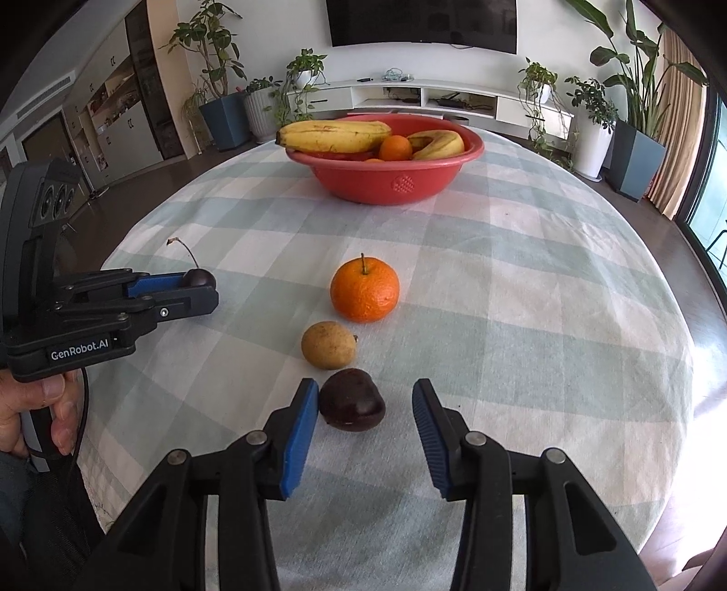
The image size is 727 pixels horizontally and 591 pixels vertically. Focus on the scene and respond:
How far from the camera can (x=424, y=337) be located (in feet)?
0.502

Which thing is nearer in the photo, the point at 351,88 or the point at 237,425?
the point at 237,425

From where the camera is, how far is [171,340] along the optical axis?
167 millimetres

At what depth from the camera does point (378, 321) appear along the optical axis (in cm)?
16.2

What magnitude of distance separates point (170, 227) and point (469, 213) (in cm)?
33.7

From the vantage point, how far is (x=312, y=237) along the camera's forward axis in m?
0.218

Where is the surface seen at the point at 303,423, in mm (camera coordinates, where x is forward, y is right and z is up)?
(82, -19, -34)

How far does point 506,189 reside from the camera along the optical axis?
0.825ft

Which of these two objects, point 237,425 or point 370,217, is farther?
point 370,217

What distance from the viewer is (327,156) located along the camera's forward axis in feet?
0.731

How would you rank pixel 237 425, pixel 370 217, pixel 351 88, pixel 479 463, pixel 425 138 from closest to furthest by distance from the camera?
pixel 479 463
pixel 237 425
pixel 370 217
pixel 425 138
pixel 351 88

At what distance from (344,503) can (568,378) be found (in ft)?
0.444

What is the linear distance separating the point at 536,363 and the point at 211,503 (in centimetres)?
18.9

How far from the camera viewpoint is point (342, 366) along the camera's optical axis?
13.3 centimetres

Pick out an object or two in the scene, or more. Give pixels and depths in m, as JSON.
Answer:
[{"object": "dark fruit", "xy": [352, 400], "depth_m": 0.103}]

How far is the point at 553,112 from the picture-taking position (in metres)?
1.081

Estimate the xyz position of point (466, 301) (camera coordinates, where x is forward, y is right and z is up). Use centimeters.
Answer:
(16.5, 6.3, 0.9)

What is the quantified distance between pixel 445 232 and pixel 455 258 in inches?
1.25
